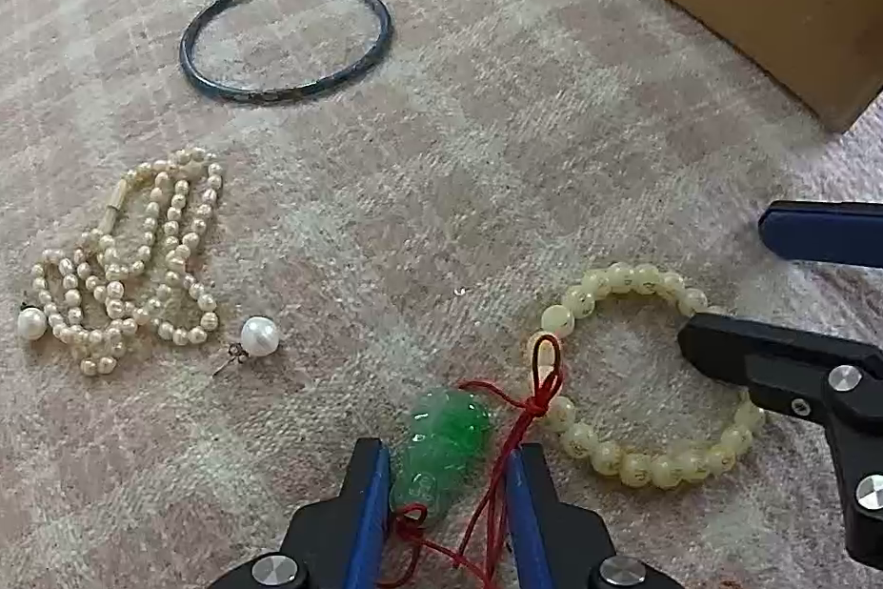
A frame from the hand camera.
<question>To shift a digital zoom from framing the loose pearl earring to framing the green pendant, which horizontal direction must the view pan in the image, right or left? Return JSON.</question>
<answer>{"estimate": "right"}</answer>
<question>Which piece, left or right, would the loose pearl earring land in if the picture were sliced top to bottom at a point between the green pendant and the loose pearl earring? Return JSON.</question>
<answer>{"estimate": "left"}</answer>
